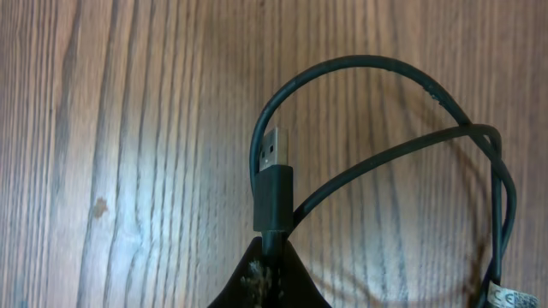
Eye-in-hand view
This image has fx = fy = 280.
Operator: depth from camera for pixel (244, 128)
Give it in millimetres. Tell me briefly.
Robot: Pixel (244, 128) appears at a camera distance of 160mm.
Operator: what is distance between pixel (63, 206) and pixel (55, 89)
Give it in millimetres. Use a full sentence.
Robot: The actual distance between pixel (63, 206) and pixel (55, 89) is close to 73mm.
Operator: At what distance from the camera does pixel (63, 206) appear (millimetres)? Use a full sentence.
Robot: The distance between the camera and pixel (63, 206) comes out to 169mm.
Operator: pixel (55, 89) further than 80mm from cam
Robot: Yes
Operator: Please report the distance between the lens and pixel (91, 111). Give it in millimetres. Tell me briefly.
Robot: Pixel (91, 111) sits 169mm from the camera.
Operator: Camera distance of pixel (185, 36) (millimetres)? Tell me briefly.
Robot: Pixel (185, 36) sits 164mm from the camera.
Operator: camera to pixel (490, 17) distance pls
Give it in millimetres. Tell me briefly.
Robot: The depth at pixel (490, 17) is 148mm.
